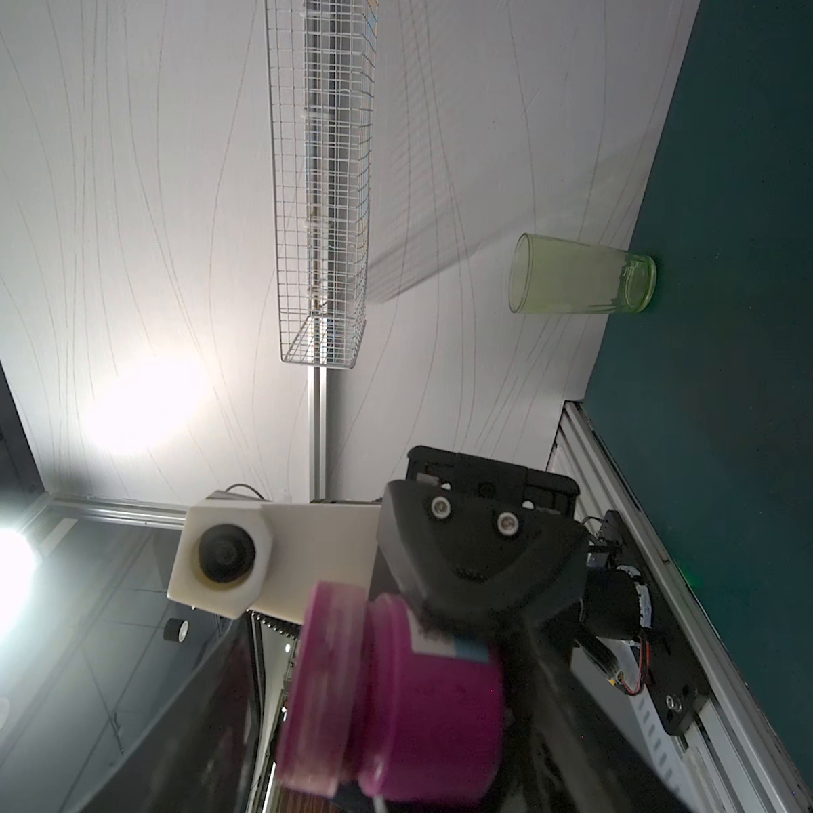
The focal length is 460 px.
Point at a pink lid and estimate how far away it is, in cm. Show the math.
Location: (327, 664)
Endpoints: (291, 682), (355, 694)
Size in pixels = √((355 − 291)² + (694 − 682)²) = 65 px
Physical size ≈ 1.1 cm
Depth = focal length × physical size ÷ size in pixels = 460 × 1.1 ÷ 65 = 7.8 cm
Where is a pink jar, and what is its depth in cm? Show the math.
Location: (395, 713)
Endpoints: (292, 681), (503, 724)
Size in pixels = √((503 − 292)² + (724 − 681)²) = 215 px
Physical size ≈ 3.7 cm
Depth = focal length × physical size ÷ size in pixels = 460 × 3.7 ÷ 215 = 7.9 cm
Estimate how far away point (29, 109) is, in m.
0.639
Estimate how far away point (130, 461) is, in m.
0.924
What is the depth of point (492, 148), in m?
0.580
